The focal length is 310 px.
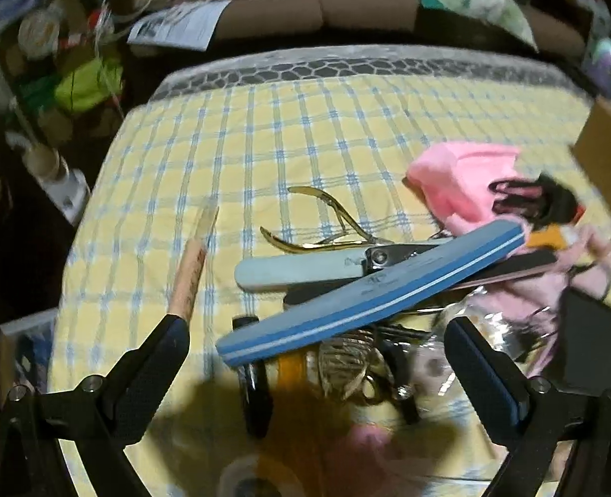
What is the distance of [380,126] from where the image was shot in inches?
11.25

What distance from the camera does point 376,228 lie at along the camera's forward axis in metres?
0.220

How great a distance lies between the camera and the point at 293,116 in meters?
0.303

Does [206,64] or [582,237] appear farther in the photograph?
[206,64]

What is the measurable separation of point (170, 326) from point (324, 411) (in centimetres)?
10.5

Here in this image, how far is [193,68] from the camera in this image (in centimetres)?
40.3

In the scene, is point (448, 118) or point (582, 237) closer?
point (582, 237)

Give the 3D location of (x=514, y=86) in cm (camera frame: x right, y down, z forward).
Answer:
(32.4, -24.7, 35.1)

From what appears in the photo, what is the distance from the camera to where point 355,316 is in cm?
13.5

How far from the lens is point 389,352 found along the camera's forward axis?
14.2 centimetres

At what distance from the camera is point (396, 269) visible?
0.148 m

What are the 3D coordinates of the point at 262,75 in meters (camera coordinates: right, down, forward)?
(-0.060, -0.231, 0.367)

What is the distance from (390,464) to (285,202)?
7.71 inches

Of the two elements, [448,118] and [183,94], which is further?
[183,94]

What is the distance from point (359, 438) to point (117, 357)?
16.2 cm

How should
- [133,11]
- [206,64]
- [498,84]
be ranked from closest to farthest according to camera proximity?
[498,84], [206,64], [133,11]

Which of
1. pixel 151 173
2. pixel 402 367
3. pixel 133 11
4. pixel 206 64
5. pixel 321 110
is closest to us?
pixel 402 367

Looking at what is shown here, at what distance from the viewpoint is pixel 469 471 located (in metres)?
0.126

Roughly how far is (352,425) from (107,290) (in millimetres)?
196

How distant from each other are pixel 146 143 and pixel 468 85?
0.419 meters

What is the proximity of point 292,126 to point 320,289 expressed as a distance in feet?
0.620

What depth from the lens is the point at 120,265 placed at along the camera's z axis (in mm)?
214

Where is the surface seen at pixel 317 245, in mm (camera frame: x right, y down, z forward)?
(8, -2, 215)
